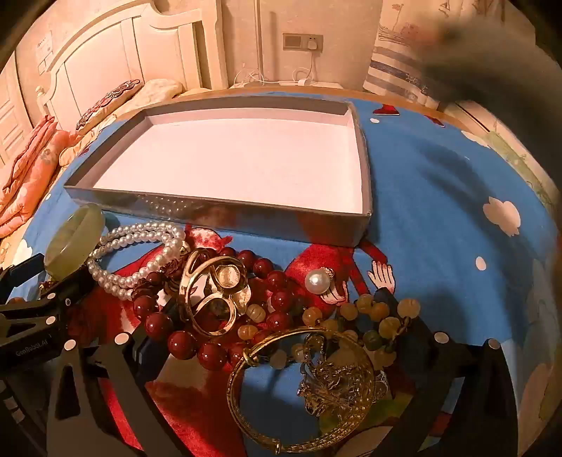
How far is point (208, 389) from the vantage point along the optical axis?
83 millimetres

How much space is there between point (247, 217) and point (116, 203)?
0.391 feet

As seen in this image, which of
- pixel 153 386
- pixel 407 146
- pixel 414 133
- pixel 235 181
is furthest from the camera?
pixel 414 133

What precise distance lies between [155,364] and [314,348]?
0.072 m

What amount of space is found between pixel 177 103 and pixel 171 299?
0.263 m

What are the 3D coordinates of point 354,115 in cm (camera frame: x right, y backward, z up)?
(7.2, -18.5, 11.7)

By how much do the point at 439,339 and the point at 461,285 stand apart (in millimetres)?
81

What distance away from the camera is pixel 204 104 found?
0.751 ft

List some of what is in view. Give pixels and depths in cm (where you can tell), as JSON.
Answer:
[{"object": "gold bangle", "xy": [246, 355]}, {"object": "pearl ring", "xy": [317, 281]}, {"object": "gold cuff", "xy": [211, 281], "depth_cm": 10.8}]

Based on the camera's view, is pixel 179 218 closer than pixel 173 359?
No

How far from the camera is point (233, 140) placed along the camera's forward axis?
205mm

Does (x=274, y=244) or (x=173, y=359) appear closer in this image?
(x=173, y=359)

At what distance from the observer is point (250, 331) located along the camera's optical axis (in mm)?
95

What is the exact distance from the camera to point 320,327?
91mm

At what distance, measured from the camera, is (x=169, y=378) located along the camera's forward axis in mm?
83

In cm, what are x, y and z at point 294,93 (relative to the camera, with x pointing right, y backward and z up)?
(1.9, -28.5, 21.3)

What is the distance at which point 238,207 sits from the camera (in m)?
0.116

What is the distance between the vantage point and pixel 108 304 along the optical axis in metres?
0.106
